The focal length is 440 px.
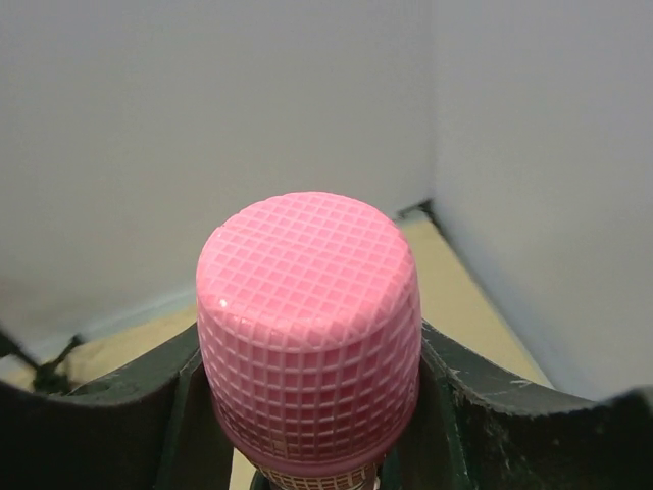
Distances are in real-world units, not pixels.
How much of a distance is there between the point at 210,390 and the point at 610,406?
67mm

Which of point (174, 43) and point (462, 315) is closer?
point (174, 43)

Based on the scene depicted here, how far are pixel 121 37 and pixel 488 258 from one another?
1.646 feet

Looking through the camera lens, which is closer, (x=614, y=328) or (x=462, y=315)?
(x=614, y=328)

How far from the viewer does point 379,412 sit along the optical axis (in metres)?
0.08

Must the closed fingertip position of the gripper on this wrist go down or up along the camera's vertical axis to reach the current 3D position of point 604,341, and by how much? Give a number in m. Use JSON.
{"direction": "down", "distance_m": 0.063}

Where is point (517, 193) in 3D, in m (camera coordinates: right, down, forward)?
(0.205, -0.055, 0.479)

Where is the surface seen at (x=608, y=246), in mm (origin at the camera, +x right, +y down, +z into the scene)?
(236, 1, 373)

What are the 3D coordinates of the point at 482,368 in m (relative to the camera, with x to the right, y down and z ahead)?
(0.030, 0.024, 0.086)

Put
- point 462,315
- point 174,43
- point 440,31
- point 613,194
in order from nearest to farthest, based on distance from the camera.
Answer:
point 613,194 < point 174,43 < point 440,31 < point 462,315

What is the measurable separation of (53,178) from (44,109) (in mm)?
85

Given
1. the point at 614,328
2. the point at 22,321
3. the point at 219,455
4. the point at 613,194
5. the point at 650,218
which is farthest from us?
the point at 22,321

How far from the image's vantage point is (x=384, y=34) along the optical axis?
512mm

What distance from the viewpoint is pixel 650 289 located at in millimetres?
344

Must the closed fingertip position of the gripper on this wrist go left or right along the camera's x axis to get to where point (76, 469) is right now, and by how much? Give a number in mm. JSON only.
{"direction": "left", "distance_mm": 21}

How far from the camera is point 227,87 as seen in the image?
497mm

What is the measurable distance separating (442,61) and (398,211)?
0.25m

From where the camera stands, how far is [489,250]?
589 millimetres

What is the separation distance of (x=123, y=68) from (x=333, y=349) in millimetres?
478

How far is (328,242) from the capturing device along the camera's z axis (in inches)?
3.15

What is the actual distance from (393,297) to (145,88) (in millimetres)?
482

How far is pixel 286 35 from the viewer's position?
478 millimetres

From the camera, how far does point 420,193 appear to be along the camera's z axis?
711 mm

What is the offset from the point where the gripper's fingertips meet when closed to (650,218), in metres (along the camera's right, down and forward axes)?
(0.238, -0.047, 0.173)

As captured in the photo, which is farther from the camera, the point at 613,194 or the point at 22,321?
the point at 22,321

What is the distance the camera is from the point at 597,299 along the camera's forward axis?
1.342 ft

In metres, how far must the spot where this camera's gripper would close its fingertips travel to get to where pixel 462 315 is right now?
0.47
